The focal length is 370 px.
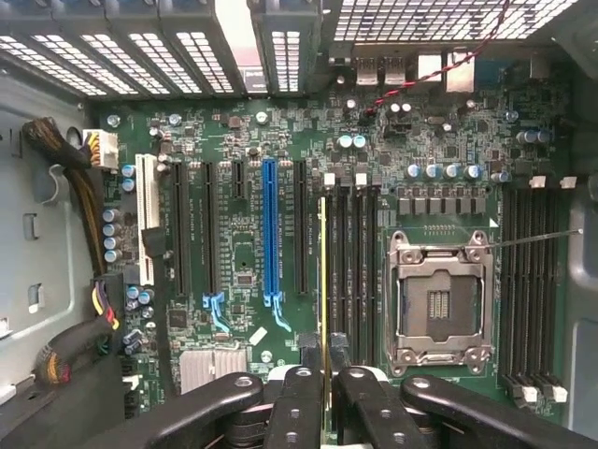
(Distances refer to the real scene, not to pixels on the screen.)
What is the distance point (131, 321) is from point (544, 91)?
1.089 ft

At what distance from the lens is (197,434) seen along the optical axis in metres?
0.09

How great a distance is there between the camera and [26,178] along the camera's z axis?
0.636 ft

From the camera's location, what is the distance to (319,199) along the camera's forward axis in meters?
0.26

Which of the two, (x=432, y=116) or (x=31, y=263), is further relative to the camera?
(x=432, y=116)

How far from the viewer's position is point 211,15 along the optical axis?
142 mm

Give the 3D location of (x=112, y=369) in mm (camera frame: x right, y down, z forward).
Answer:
(-116, 87, 228)

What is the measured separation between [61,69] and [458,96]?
0.755 ft

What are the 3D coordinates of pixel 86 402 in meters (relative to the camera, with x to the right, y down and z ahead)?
(-0.116, 0.095, 0.199)

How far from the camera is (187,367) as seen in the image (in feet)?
0.84

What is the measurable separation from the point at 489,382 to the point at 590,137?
18.2 cm

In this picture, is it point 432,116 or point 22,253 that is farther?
point 432,116

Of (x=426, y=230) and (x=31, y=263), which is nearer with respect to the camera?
(x=31, y=263)

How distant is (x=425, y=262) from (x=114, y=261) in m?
0.22

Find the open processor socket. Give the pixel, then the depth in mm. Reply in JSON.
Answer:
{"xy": [439, 300], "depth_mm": 259}

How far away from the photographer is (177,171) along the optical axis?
245mm

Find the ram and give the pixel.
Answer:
[324, 281]

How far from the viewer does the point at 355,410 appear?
0.09 m

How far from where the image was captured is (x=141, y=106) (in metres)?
0.25
